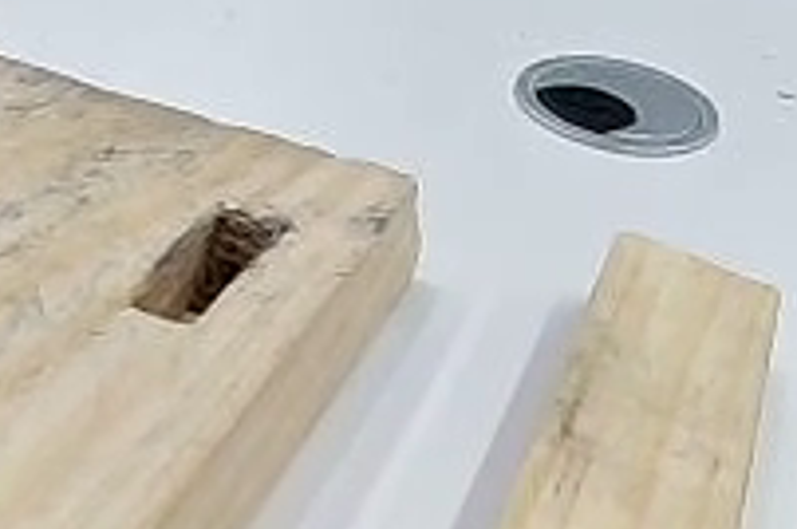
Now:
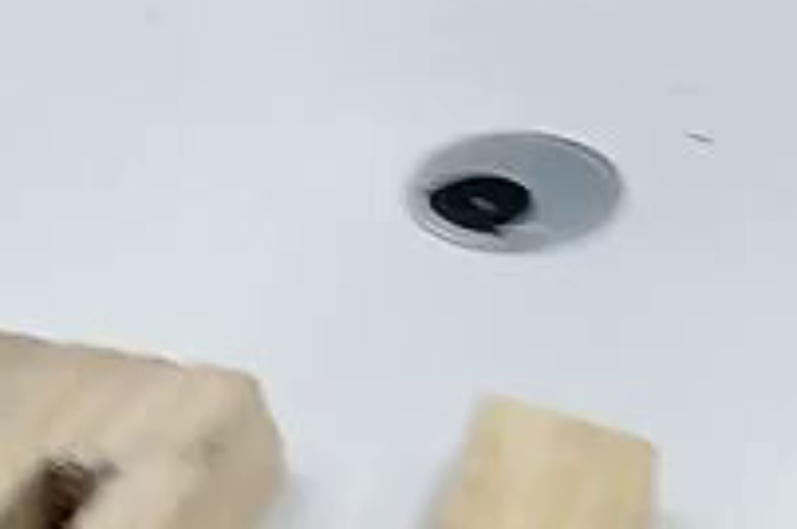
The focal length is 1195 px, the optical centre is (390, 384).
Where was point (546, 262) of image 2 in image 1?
[649, 162]
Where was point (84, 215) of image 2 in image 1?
[210, 47]
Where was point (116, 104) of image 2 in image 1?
out of view
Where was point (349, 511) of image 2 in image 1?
[474, 318]
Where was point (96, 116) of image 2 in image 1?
out of view
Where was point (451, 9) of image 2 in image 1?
out of view
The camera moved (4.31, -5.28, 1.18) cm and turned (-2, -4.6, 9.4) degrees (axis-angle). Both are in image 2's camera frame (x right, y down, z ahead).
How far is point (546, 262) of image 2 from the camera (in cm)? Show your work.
Same point in image 1: (649, 162)
Lens distortion: small
With the camera's turn undone = (649, 162) rotated by (2, 4.6, -9.4) degrees = (709, 65)
Parallax in y = 65 − 262 = -197 px
Pixels from centre = 65 − 384 = -319 px
Depth = (focal length × move down − pixels from centre × move ahead) / parallax = (1195 × (-5.28) − (-319) × 1.18) / (-197) = (-6309.6 − (-376.42)) / (-197) = -5933.18 / (-197) = 30.1 cm
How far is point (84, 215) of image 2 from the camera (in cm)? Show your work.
Same point in image 1: (210, 47)
Lens distortion: small
With the camera's turn undone = (210, 47) rotated by (2, 4.6, -9.4) degrees = (250, 32)
Parallax in y = 32 − 215 = -183 px
Pixels from centre = 32 − 384 = -352 px
Depth = (focal length × move down − pixels from centre × move ahead) / parallax = (1195 × (-5.28) − (-352) × 1.18) / (-183) = (-6309.6 − (-415.36)) / (-183) = -5894.24 / (-183) = 32.2 cm
